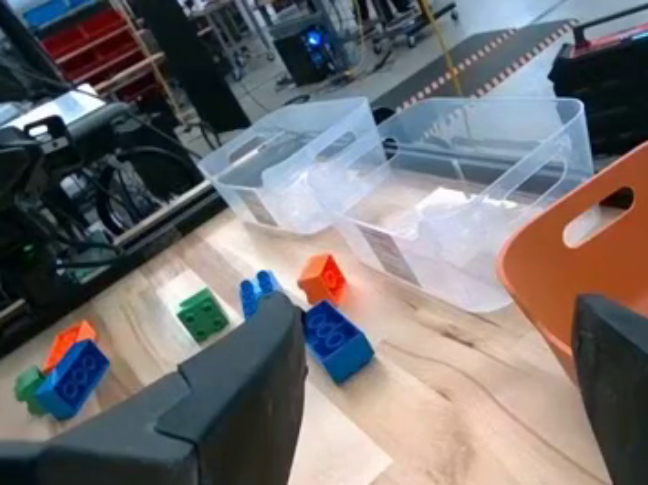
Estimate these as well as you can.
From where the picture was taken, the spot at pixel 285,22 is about 4155 millimeters away.
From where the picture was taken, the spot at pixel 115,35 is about 3963 millimeters away.
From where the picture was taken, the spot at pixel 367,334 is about 404 millimeters away.
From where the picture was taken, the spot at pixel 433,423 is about 312 millimeters away.
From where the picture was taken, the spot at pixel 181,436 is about 62 millimeters away.
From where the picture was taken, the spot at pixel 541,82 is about 2642 millimeters away.
